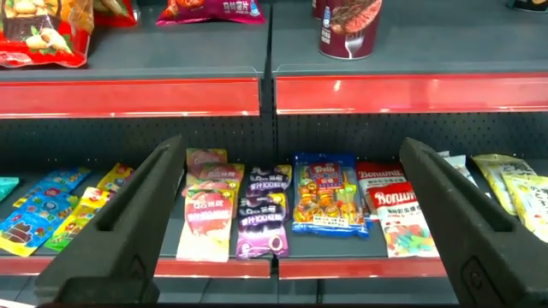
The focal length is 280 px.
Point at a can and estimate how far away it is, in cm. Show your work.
Position in the image: (351, 20)
Edge pixels: (321, 24), (376, 31)
Apparent size = √((376 − 321)² + (31 − 24)²) = 55 px
Real size ≈ 6.1 cm
Depth = focal length × real size ÷ apparent size = 280 × 6.1 ÷ 55 = 31.1 cm
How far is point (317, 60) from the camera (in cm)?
31.8
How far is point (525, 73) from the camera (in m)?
0.288
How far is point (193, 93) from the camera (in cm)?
30.1
